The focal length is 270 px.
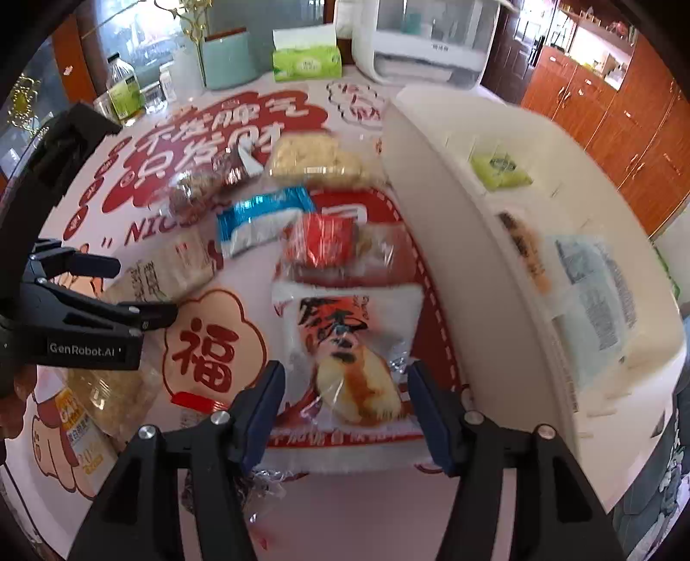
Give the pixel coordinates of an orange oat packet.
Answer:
(82, 431)

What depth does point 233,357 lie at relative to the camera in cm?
15.6

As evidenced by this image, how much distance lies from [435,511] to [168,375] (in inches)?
7.72

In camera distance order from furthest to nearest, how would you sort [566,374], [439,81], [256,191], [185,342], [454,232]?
1. [439,81]
2. [256,191]
3. [185,342]
4. [454,232]
5. [566,374]

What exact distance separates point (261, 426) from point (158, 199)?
269 mm

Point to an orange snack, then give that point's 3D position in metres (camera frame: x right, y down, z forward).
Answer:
[526,254], at (0.124, -0.029, 0.149)

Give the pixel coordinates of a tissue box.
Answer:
(306,62)

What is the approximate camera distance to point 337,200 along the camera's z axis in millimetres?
217

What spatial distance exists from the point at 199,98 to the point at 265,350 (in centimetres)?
53.7

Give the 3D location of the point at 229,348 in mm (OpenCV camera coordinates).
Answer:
(-76, 34, 158)

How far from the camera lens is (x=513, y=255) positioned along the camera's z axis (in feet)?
0.304

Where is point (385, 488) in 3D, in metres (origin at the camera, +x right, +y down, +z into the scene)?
(0.023, 0.112, 0.124)

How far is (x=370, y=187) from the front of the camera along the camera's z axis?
0.219m

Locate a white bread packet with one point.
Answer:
(349, 341)

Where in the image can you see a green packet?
(500, 170)

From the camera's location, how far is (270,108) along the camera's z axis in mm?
308

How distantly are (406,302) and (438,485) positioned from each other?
0.384 ft

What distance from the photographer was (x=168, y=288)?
0.160 meters

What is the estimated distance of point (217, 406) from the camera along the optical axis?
0.451 ft

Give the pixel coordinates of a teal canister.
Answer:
(228,60)

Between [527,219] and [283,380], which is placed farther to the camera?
[527,219]

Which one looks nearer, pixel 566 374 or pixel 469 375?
pixel 566 374

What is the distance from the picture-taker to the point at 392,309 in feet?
0.459
